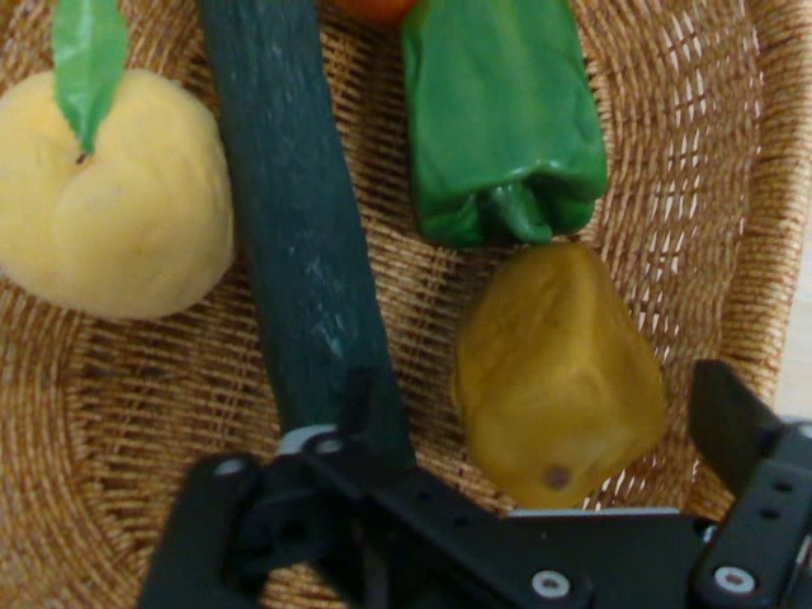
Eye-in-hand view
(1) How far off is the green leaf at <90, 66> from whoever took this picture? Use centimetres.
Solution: I'd estimate 22.2 centimetres.
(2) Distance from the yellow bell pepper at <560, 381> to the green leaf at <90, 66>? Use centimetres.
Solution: About 16.1 centimetres, straight-line.
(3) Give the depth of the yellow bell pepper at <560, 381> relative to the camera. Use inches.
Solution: 8.4 inches, roughly.
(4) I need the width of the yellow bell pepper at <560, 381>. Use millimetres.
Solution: I'd say 62 millimetres.
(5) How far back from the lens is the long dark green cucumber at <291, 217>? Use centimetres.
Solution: Roughly 22.7 centimetres from the viewpoint.
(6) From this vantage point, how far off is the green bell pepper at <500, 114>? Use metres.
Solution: About 0.241 metres.
